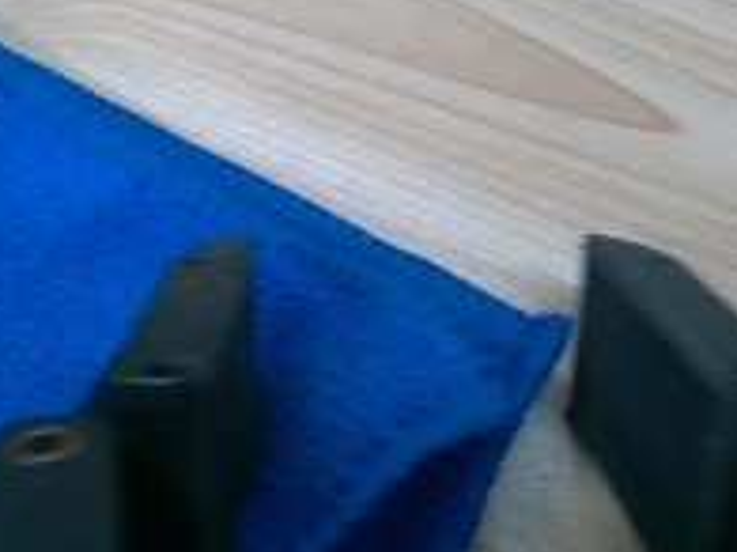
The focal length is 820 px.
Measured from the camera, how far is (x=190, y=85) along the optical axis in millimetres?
131

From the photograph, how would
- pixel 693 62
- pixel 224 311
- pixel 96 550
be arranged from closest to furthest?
1. pixel 96 550
2. pixel 224 311
3. pixel 693 62

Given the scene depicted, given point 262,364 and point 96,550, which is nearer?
point 96,550

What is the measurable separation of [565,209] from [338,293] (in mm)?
41

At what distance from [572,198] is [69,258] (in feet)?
0.230

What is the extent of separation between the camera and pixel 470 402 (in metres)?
0.086

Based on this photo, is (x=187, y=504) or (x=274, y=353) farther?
(x=274, y=353)

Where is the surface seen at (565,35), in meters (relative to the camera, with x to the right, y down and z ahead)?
(0.031, -0.038, 0.129)

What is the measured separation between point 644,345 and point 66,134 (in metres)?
0.080

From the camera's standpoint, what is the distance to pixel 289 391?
91 mm

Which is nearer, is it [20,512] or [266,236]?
[20,512]

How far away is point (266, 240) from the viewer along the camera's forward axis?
10.0 cm

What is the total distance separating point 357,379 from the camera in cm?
9.0

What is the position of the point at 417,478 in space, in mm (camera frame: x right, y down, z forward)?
(5, 21, 87)

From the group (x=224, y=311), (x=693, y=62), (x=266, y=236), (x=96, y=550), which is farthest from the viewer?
(x=693, y=62)

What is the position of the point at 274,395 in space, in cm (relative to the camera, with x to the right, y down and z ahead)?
(-1.1, 1.3, 9.2)

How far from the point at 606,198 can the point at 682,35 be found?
3.1 centimetres

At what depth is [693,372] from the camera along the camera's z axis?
2.72 inches

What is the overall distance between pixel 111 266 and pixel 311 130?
0.133ft

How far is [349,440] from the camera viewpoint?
0.087m

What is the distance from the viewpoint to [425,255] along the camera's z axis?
0.119 meters

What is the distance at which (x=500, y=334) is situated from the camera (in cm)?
9.2

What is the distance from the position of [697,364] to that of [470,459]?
2.8 cm
